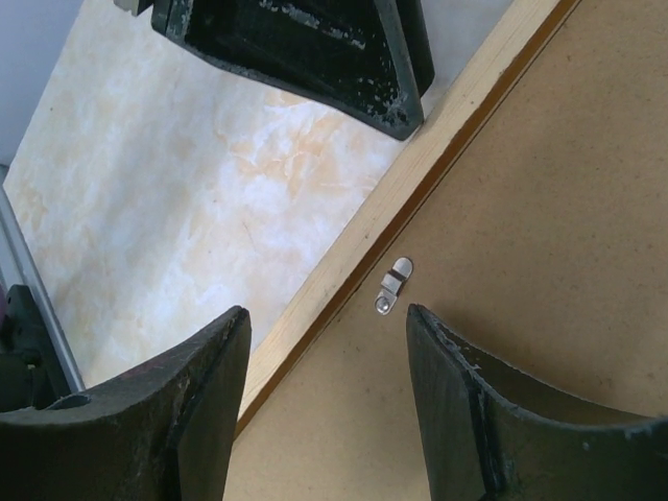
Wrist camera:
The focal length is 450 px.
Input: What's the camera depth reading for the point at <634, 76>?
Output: about 13.3 cm
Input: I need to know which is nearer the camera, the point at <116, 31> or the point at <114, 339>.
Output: the point at <114, 339>
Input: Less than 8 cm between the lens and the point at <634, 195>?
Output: no
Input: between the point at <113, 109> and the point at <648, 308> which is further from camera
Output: the point at <113, 109>
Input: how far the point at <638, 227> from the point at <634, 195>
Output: about 0.9 cm
